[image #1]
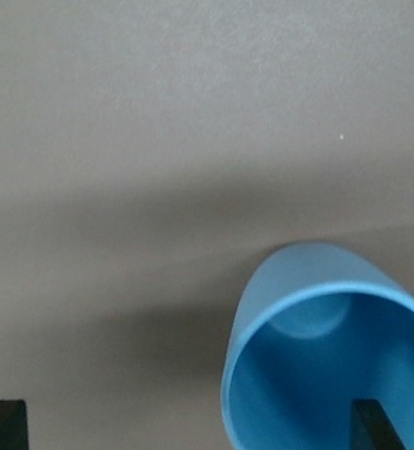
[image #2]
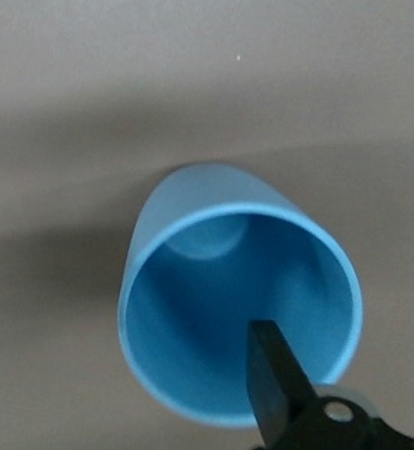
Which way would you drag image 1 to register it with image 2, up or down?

Up.

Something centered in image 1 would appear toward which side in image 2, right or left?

Left.

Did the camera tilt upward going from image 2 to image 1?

Yes.

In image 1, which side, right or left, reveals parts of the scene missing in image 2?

Left.

